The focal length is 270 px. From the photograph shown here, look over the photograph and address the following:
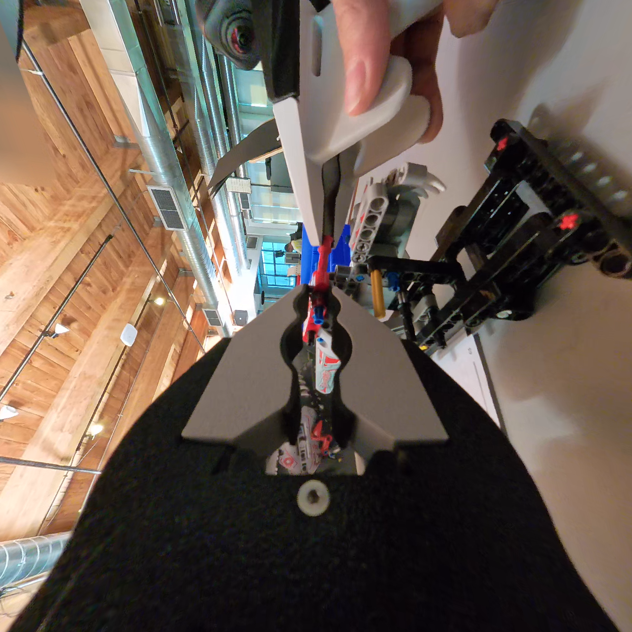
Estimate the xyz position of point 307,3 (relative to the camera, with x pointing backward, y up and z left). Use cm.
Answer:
(-11.2, 13.1, 0.4)

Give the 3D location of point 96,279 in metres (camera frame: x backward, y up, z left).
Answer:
(-3.426, 0.474, 2.839)

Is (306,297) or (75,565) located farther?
(306,297)

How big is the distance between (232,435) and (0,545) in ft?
10.155

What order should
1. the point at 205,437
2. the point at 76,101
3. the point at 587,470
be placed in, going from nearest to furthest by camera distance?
the point at 205,437, the point at 587,470, the point at 76,101

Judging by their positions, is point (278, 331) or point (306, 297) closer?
point (278, 331)

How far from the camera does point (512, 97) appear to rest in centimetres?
12.8

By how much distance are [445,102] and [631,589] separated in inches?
10.23

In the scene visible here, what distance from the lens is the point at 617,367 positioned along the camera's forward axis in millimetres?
80

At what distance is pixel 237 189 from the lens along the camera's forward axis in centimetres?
363.7

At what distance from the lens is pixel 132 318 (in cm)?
360.9

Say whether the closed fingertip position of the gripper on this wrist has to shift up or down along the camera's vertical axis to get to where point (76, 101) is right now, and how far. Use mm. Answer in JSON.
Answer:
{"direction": "up", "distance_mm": 2379}

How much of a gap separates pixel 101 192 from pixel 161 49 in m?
2.932

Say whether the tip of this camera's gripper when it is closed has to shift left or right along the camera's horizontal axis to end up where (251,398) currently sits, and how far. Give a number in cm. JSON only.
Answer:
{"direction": "left", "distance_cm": 1.8}

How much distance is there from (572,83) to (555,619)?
0.510 feet

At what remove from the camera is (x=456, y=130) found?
17.6cm

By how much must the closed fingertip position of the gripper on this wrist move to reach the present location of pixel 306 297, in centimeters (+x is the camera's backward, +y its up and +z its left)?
(2.4, -0.6, 0.5)

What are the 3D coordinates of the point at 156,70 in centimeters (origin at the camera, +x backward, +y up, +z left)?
(-391.4, 361.7, 235.4)

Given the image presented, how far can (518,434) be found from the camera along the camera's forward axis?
0.114 m

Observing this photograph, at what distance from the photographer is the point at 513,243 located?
9.3 cm

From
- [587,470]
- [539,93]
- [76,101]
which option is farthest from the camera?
[76,101]

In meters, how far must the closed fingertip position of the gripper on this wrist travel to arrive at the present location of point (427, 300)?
0.060

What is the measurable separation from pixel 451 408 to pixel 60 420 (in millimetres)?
4025

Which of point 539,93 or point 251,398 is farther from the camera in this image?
point 539,93

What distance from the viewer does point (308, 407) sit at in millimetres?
329

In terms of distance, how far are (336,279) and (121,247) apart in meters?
4.765

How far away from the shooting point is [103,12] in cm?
231.6
